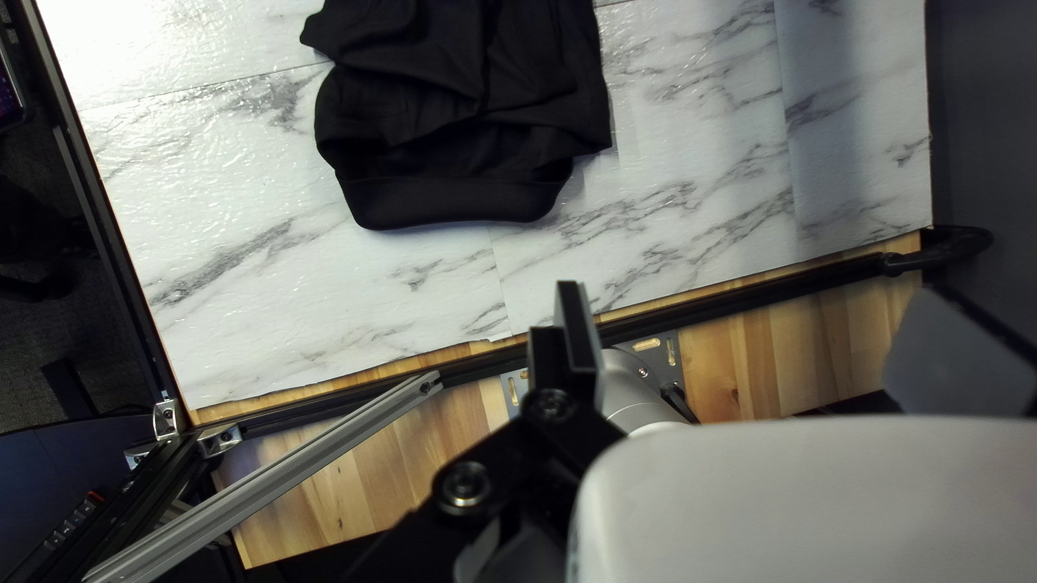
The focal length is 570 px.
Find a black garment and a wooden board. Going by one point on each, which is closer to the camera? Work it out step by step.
Black garment: pixel (462, 97), depth ≈ 48.0 cm
Wooden board: pixel (779, 359), depth ≈ 61.1 cm
Depths: 48.0 < 61.1
Closer to the camera: black garment
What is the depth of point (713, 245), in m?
0.570
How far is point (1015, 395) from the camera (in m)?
0.111
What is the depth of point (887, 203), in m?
0.592
